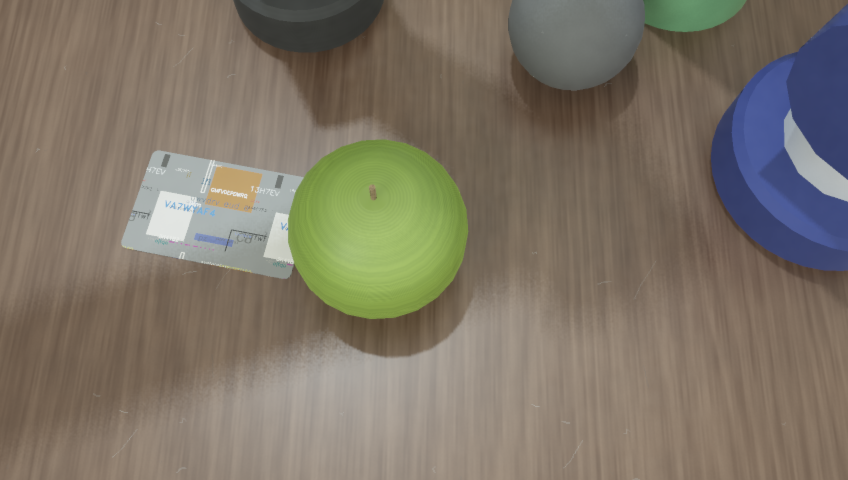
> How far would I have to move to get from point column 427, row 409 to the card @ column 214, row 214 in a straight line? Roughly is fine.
14 cm
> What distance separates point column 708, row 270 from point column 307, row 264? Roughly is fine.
20 cm
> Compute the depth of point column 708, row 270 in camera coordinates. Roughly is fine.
36 cm
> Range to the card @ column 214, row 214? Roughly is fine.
37 cm
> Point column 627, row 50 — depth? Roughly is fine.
35 cm
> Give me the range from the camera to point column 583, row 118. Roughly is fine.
39 cm
